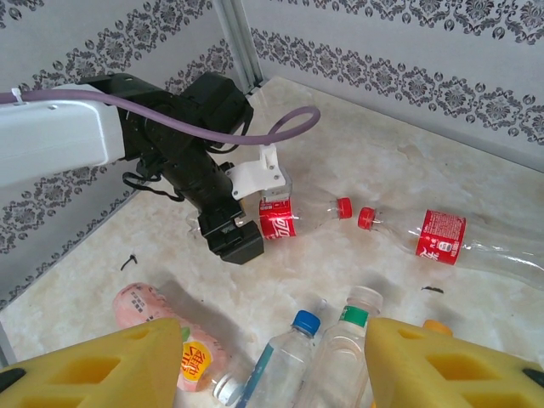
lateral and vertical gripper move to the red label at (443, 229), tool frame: right 204 mm and down 124 mm
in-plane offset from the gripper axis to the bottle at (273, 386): right 1 mm and down 264 mm
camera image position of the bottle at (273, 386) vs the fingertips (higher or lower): lower
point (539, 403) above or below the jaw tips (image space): below
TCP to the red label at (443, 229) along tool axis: 276 mm
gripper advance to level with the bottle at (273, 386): 175 mm
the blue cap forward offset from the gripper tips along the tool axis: 228 mm
